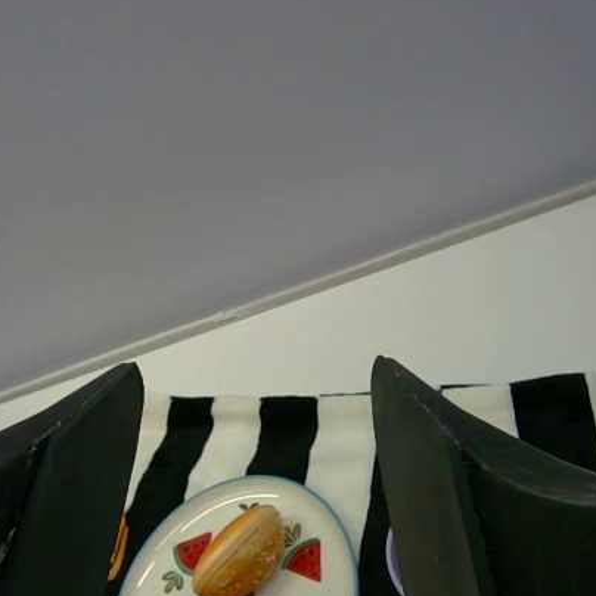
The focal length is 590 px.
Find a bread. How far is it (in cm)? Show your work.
Position in the image: (241, 558)
Edge pixels: (219, 535), (266, 578)
Size in the image = √((266 - 219)² + (578 - 535)²) = 64 px
True size ≈ 4.7 cm
Distance = focal length × true size / size in the image = 590 × 4.7 / 64 = 43.3 cm
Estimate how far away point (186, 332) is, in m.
0.744
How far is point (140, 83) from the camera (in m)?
0.556
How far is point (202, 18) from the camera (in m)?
0.521
